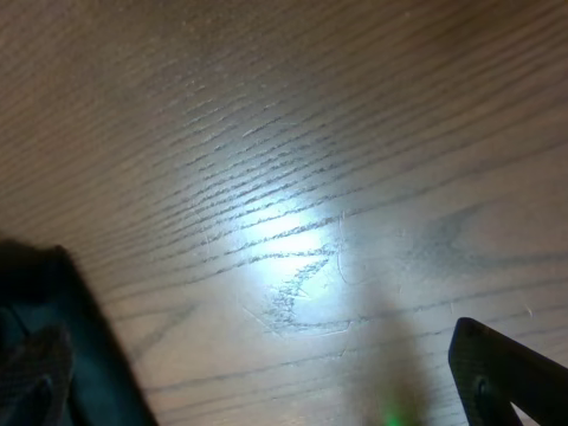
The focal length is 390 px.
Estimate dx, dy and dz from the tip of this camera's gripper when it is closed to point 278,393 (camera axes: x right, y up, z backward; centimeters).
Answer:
(0.3, -8.6, -16.1)

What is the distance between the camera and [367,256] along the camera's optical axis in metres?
0.204

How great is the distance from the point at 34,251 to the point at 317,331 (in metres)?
0.172

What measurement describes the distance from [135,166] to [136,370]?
5.85 inches

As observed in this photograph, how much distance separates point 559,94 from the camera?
165 millimetres

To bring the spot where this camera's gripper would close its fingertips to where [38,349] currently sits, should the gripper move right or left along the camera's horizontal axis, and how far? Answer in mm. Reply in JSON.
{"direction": "left", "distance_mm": 47}

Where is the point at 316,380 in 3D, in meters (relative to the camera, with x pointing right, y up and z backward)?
(0.021, -0.108, -0.249)

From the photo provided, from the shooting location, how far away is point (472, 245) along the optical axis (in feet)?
0.653

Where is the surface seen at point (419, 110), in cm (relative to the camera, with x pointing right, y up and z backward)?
(5.8, 4.4, -16.9)

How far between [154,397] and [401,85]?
0.251 m

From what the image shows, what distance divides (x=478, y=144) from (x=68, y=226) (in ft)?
0.690

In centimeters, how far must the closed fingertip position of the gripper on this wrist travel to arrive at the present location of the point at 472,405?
5.0

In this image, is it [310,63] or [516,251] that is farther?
[516,251]

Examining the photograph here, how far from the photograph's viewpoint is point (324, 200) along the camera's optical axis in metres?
0.191

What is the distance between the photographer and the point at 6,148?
18.3 cm

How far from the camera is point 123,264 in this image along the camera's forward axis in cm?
21.3

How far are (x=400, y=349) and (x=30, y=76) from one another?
0.244m

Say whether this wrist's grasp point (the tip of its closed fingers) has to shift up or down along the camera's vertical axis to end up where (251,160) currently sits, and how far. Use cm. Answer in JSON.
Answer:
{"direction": "up", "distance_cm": 5.9}

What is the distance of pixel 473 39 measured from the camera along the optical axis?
15.6cm

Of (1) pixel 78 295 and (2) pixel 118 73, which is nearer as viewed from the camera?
(2) pixel 118 73

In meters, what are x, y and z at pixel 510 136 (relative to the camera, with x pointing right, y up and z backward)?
(0.099, 0.033, -0.173)

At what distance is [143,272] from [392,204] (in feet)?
0.460

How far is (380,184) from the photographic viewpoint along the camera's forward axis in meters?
0.186

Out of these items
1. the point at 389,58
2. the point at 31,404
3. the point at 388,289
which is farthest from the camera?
the point at 388,289

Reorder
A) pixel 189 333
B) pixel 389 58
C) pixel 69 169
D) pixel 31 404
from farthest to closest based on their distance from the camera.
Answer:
pixel 189 333
pixel 69 169
pixel 389 58
pixel 31 404

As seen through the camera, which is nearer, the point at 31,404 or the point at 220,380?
the point at 31,404

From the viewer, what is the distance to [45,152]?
0.184 m
